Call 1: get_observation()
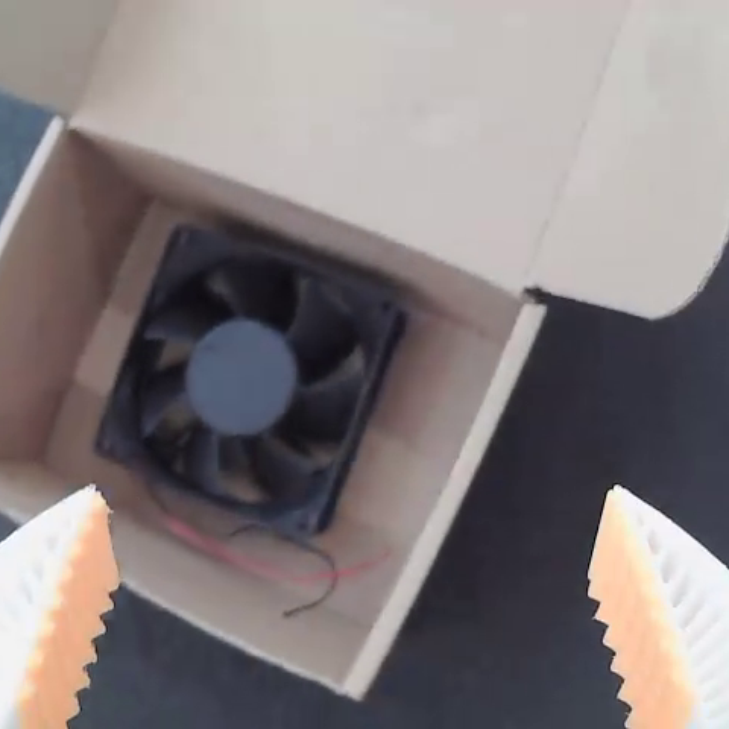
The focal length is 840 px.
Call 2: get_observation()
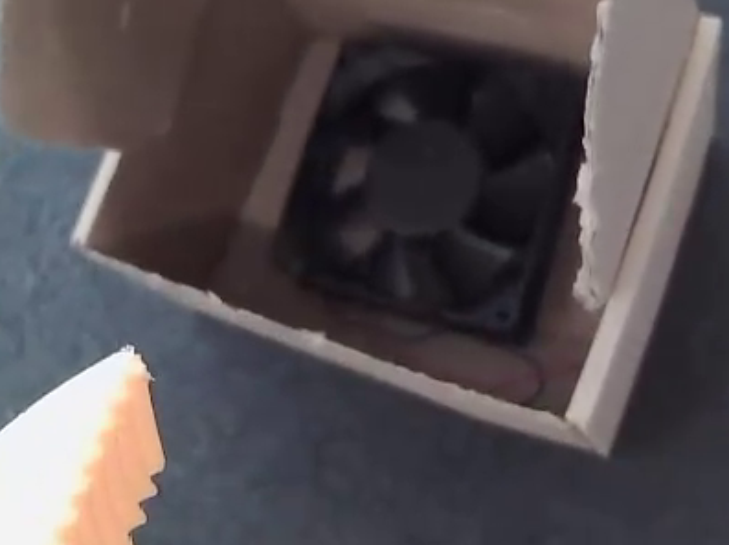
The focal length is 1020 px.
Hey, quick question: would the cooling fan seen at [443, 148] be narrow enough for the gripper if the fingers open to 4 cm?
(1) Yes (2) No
2
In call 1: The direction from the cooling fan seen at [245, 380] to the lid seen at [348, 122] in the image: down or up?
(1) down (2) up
2
